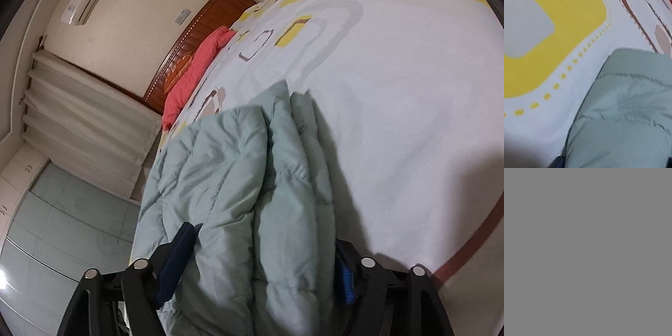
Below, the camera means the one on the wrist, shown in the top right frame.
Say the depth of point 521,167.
About 9 cm.
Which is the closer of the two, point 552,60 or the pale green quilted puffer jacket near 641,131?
The pale green quilted puffer jacket near 641,131.
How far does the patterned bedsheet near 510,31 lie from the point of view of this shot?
About 11 cm.
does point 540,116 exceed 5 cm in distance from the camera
Yep.
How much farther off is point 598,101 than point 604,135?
About 3 cm.
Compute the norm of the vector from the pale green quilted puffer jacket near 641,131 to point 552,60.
About 9 cm.
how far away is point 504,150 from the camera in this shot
About 8 cm.
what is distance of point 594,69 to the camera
About 17 cm.
